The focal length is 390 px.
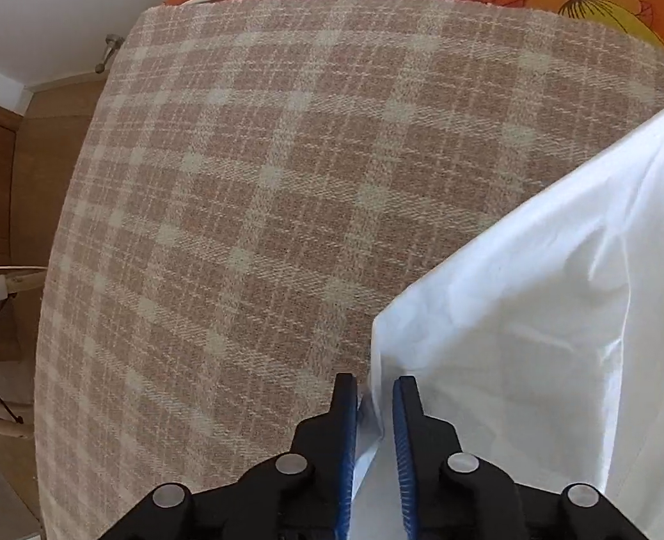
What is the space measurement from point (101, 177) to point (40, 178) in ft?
3.36

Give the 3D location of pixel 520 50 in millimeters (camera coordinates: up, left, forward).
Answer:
(98, -79, 139)

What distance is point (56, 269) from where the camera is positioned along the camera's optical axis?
25.0 cm

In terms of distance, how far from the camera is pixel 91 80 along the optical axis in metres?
0.83

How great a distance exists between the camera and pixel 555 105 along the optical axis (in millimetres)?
132

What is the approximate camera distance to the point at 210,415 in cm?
18.4

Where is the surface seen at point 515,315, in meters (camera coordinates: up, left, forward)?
(-0.016, -0.066, 0.131)

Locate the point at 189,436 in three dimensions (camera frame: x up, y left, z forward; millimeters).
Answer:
(-87, 78, 188)

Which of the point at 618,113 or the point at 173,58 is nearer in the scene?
the point at 618,113

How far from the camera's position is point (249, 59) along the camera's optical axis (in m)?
0.19

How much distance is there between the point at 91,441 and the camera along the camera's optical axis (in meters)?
0.22

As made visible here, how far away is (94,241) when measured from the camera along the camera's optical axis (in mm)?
230

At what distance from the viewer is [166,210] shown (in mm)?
205

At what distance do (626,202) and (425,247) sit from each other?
8.4 cm

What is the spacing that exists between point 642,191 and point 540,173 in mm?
45

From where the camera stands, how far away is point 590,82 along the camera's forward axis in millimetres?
126

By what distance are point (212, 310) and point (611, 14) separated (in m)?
0.25

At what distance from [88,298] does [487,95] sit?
258 mm

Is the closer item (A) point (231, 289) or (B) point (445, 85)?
(B) point (445, 85)

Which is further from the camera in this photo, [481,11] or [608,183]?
[481,11]

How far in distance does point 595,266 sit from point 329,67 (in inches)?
5.79

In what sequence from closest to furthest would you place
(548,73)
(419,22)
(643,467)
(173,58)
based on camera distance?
(643,467) → (548,73) → (419,22) → (173,58)

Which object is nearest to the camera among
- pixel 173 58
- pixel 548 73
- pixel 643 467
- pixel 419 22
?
pixel 643 467
